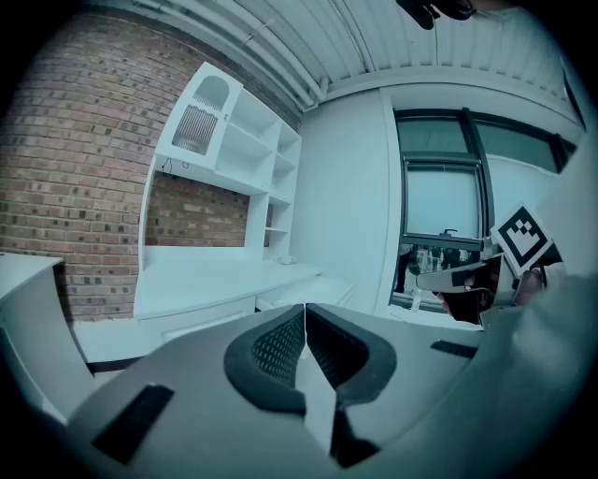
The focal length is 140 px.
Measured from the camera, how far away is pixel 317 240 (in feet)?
4.397

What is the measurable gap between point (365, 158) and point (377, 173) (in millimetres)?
191

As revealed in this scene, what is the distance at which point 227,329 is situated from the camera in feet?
0.218

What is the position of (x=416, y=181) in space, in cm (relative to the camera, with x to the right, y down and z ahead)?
(119.2, -58.5, 116.7)

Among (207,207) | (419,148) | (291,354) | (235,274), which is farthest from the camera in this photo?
(419,148)

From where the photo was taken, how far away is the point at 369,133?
43.48 inches

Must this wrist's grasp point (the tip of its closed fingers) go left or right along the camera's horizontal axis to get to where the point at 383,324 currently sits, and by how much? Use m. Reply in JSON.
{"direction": "right", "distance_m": 0.040}

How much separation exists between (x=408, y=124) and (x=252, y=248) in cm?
220.1

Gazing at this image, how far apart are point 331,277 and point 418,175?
139.2cm

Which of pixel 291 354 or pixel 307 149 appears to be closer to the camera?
pixel 291 354

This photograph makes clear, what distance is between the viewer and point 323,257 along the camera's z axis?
129.7cm

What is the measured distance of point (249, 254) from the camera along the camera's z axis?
1.045 m

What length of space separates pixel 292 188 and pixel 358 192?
57.4 cm

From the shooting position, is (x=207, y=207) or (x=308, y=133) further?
(x=308, y=133)

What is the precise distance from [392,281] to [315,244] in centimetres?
75.5

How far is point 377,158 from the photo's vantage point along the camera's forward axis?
1.069 meters

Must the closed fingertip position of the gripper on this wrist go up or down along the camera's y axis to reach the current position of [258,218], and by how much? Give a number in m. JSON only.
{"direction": "up", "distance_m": 0.199}

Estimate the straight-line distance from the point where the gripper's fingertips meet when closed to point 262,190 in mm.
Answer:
941

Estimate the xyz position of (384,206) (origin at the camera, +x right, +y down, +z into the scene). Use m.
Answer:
(0.683, -0.263, 1.045)

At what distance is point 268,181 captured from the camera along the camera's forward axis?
949 mm

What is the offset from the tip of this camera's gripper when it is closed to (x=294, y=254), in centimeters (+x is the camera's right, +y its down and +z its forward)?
(-7.4, 12.1, 136.7)

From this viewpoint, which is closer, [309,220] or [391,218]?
[391,218]

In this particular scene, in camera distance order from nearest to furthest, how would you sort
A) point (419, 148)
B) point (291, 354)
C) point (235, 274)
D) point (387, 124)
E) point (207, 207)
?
point (291, 354), point (235, 274), point (207, 207), point (387, 124), point (419, 148)

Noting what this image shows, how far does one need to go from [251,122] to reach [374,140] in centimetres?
110.3

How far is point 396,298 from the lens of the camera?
114.7cm

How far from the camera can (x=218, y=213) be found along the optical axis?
95.3 cm

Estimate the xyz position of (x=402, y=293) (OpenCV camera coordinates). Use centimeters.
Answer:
(101.7, 55.3, 119.2)
